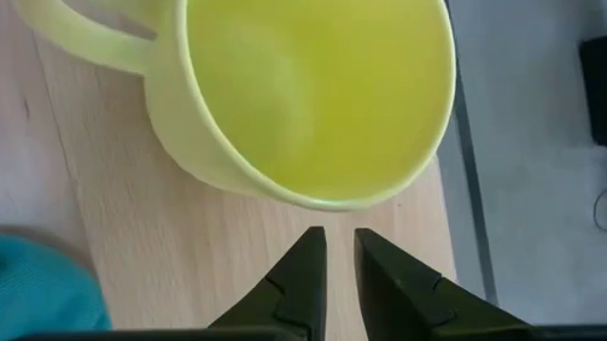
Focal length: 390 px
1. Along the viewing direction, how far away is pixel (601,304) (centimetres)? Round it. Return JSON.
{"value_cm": 219}
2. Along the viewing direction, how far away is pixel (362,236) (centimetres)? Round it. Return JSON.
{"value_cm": 10}
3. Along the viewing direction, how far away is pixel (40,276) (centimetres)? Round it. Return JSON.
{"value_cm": 24}
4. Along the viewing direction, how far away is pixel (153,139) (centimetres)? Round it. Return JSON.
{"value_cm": 17}
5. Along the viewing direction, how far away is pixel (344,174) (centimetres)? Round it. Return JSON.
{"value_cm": 13}
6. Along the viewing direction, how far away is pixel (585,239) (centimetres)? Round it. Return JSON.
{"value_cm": 211}
